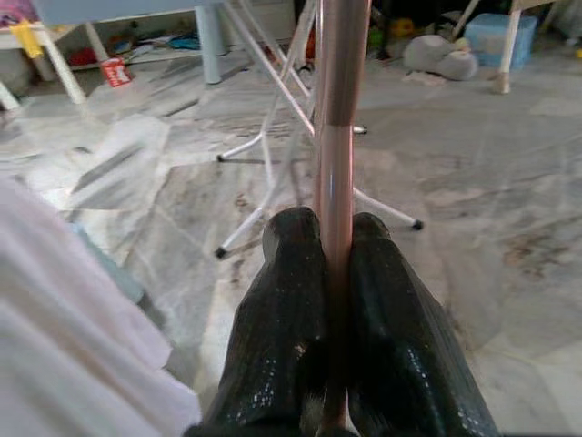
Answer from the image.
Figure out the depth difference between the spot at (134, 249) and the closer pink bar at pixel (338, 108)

Roughly 110.9 centimeters.

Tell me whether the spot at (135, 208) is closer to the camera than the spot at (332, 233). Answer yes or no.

no

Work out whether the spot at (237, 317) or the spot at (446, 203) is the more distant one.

That would be the spot at (446, 203).

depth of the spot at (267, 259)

The depth is 7.5 centimeters.

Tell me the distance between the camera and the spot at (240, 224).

I'd estimate 120.6 centimeters.

